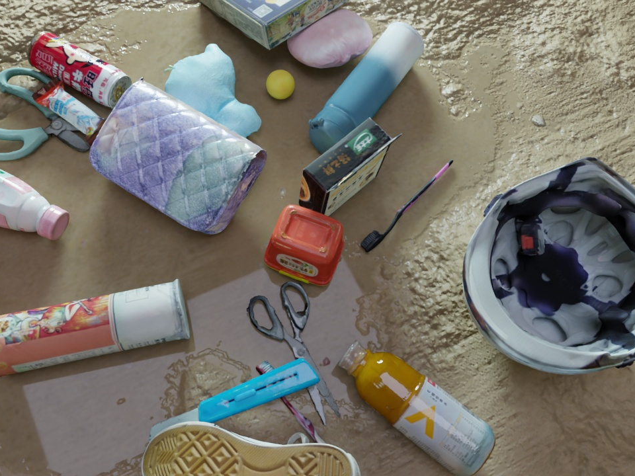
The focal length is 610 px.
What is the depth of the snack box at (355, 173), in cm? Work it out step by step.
Edges: (300, 205), (386, 133)
True size across the line of sight ≈ 14.1 cm
Apparent size = √((386 − 300)² + (205 − 133)²) = 112 px
Distance = focal length × true size ÷ apparent size = 610 × 14.1 ÷ 112 = 76.8 cm
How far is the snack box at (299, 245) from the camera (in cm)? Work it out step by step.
Edges: (272, 232), (340, 259)
True size across the line of sight ≈ 8.9 cm
Apparent size = √((340 − 272)² + (259 − 232)²) = 73 px
Distance = focal length × true size ÷ apparent size = 610 × 8.9 ÷ 73 = 74.4 cm
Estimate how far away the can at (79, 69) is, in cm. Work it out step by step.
Edges: (30, 42), (122, 93)
True size across the line of sight ≈ 14.3 cm
Apparent size = √((122 − 30)² + (93 − 42)²) = 105 px
Distance = focal length × true size ÷ apparent size = 610 × 14.3 ÷ 105 = 83.1 cm
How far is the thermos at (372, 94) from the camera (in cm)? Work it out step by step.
Edges: (416, 29), (317, 149)
True size across the line of sight ≈ 21.6 cm
Apparent size = √((416 − 317)² + (149 − 29)²) = 156 px
Distance = focal length × true size ÷ apparent size = 610 × 21.6 ÷ 156 = 84.5 cm
